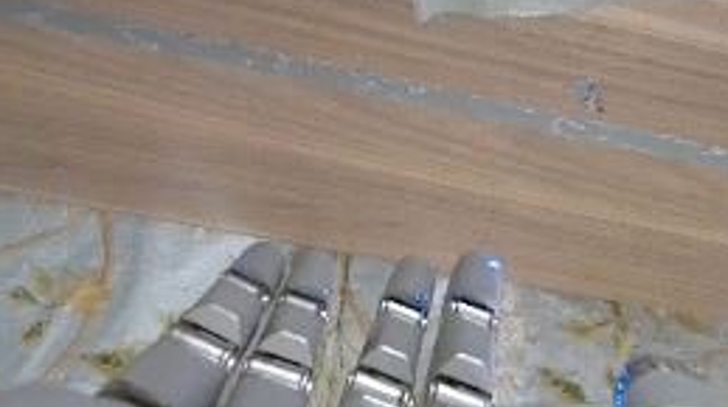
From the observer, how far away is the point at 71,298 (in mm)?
512

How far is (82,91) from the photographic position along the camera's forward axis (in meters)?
0.36

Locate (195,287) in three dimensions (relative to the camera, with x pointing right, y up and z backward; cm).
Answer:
(-13.9, -6.7, -52.3)

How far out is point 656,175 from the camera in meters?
0.36

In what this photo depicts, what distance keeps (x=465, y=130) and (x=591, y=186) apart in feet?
0.31

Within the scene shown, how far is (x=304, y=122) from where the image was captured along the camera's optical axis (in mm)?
361

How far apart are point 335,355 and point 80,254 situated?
0.22 metres

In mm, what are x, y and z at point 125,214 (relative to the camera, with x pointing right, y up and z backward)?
(-197, -13, -536)

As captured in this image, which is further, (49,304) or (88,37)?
(49,304)

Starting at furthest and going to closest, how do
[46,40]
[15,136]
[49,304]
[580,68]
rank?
[49,304] → [15,136] → [46,40] → [580,68]

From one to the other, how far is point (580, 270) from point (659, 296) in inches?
3.67

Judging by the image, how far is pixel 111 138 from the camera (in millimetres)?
414

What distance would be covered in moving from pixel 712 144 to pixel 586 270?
203 millimetres

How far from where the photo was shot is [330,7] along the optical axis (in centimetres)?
27.7

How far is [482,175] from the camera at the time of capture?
390 millimetres

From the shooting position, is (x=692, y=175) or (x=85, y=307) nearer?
(x=692, y=175)

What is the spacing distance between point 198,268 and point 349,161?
0.654ft

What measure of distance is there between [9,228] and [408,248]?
12.81 inches

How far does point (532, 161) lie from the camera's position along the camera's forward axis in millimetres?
366

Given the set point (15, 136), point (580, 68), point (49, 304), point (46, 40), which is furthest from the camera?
point (49, 304)

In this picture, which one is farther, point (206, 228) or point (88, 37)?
point (206, 228)

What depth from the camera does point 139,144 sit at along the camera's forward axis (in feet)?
1.36

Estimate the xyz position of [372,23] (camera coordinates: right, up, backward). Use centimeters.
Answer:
(0.5, 6.7, -28.3)
